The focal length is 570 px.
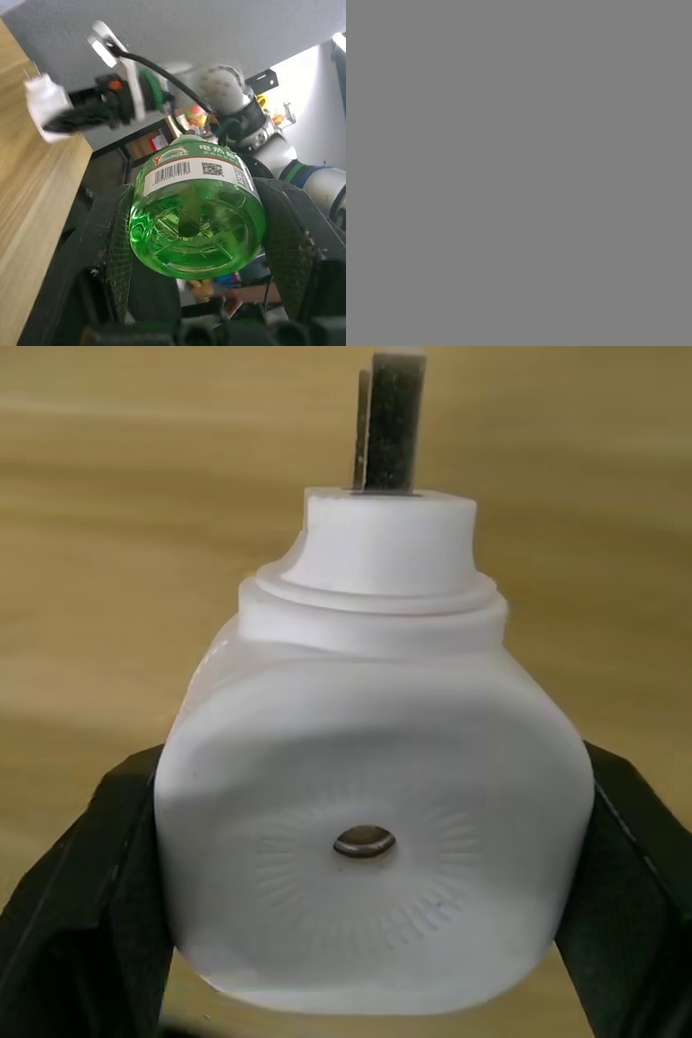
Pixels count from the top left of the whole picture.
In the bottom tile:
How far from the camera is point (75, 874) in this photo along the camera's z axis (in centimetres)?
6.0

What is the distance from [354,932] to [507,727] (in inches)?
1.41

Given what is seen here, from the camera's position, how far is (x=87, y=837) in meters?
0.07

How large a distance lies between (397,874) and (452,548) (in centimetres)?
4.2

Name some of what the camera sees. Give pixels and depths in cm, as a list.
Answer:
- mosquito repellent heater [373,844]: 7.6 cm

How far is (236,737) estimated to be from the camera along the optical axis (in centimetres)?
6.4

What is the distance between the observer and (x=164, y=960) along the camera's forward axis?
0.07 metres

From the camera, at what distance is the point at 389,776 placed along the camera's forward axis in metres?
0.07

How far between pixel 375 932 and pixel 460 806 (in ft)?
0.08

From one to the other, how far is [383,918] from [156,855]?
0.03 m

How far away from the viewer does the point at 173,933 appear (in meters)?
0.08

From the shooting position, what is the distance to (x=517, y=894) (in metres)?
0.08

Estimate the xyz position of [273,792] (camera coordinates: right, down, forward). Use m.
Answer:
(-0.009, 0.012, 0.067)

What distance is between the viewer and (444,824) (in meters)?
0.07

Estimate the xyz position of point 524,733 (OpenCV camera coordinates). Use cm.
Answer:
(2.1, 0.5, 6.8)
